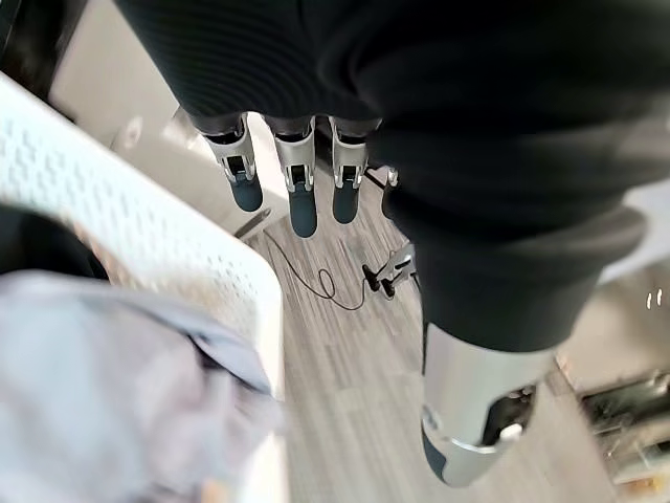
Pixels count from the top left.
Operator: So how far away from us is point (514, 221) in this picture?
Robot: roughly 2.2 in
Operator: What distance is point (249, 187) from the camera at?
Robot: roughly 6.3 in
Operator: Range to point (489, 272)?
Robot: roughly 2.5 in
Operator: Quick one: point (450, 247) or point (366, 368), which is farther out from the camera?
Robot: point (366, 368)
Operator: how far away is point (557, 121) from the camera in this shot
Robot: roughly 1.8 in
